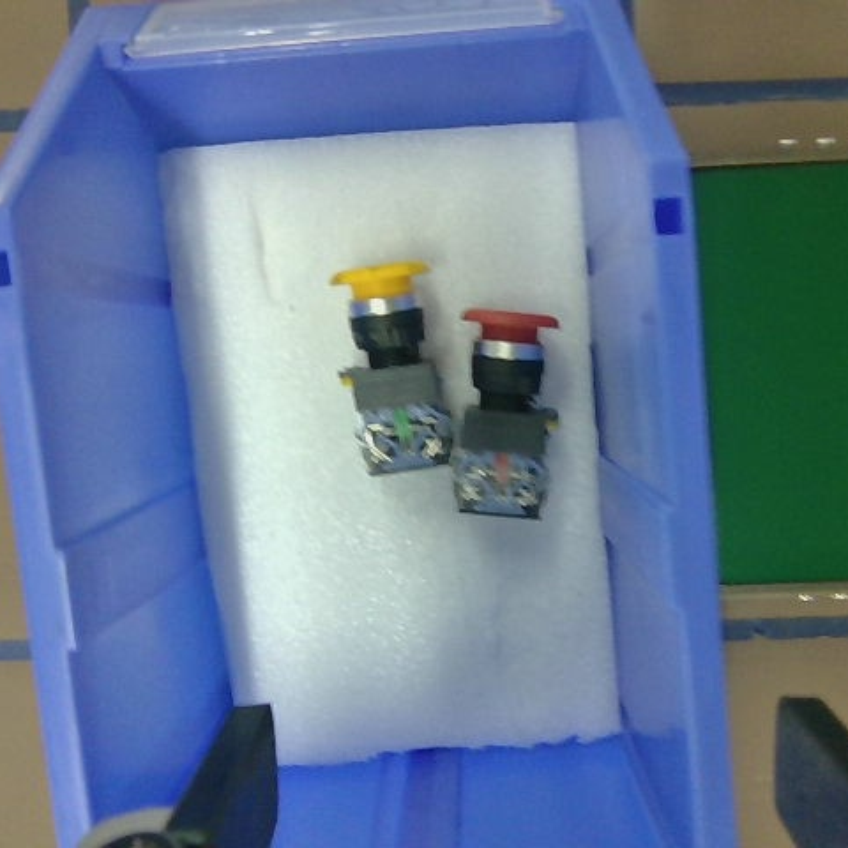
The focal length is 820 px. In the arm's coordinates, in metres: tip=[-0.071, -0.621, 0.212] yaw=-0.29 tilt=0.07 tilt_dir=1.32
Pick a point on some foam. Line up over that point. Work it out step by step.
Foam: pixel (398, 622)
Going straight down, the gripper lands at: (489, 543)
Gap right in the picture: about -0.040 m
Gap up in the picture: about -0.034 m
Picture right, in the arm's axes = (cos(yaw), sin(yaw)) = (cos(-0.29), sin(-0.29)) = (0.958, -0.286)
Picture up, in the arm's axes = (-sin(yaw), cos(yaw)) = (0.286, 0.958)
Move = gap right * picture right + gap up * picture up = -0.040 * (0.958, -0.286) + (-0.034) * (0.286, 0.958) = (-0.048, -0.021) m
Goal = tip + move = (-0.071, -0.621) + (-0.048, -0.021) = (-0.119, -0.642) m
Length of the move = sqrt((-0.048)^2 + (-0.021)^2) = 0.052 m
Lined up before moving (within 0.02 m)? 0.052 >= 0.02, so no
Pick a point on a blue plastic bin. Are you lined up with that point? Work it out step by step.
Blue plastic bin: pixel (126, 643)
Going straight down, the gripper lands at: (489, 543)
Gap right in the picture: about -0.131 m
Gap up in the picture: about -0.022 m
Picture right, in the arm's axes = (cos(yaw), sin(yaw)) = (cos(-0.29), sin(-0.29)) = (0.958, -0.286)
Picture up, in the arm's axes = (-sin(yaw), cos(yaw)) = (0.286, 0.958)
Move = gap right * picture right + gap up * picture up = -0.131 * (0.958, -0.286) + (-0.022) * (0.286, 0.958) = (-0.132, 0.016) m
Goal = tip + move = (-0.071, -0.621) + (-0.132, 0.016) = (-0.203, -0.605) m
Length of the move = sqrt((-0.132)^2 + 0.016^2) = 0.133 m
Lined up (within 0.02 m)? 0.133 >= 0.02, so no
